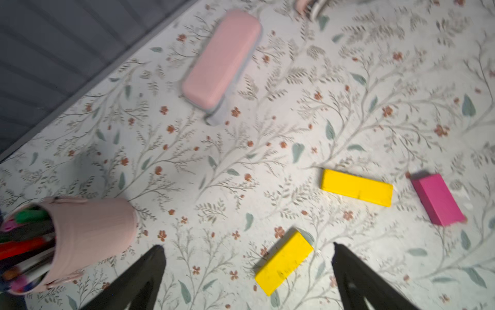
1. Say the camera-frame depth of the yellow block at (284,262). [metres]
around 0.24m
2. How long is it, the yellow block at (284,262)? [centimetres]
around 9cm
